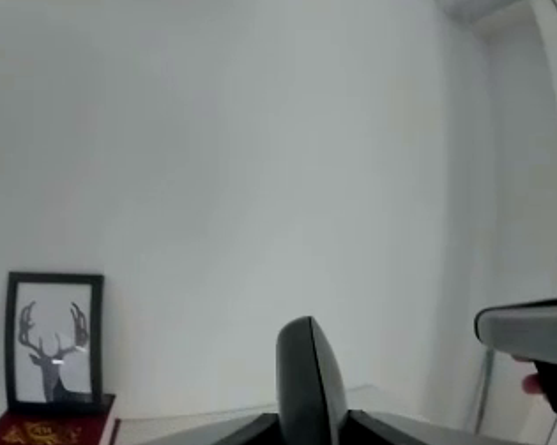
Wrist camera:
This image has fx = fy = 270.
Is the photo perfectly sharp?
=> No, it looks somewhat soft and blurry.
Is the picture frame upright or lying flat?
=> The picture frame is upright.
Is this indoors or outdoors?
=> Indoors
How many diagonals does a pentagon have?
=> A pentagon has five diagonals.
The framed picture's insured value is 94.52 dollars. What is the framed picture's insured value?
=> 94.52 dollars
Please tell me whether the spot at pixel column 398, row 41 or the spot at column 308, row 369 is farther from the camera.
=> the spot at pixel column 398, row 41
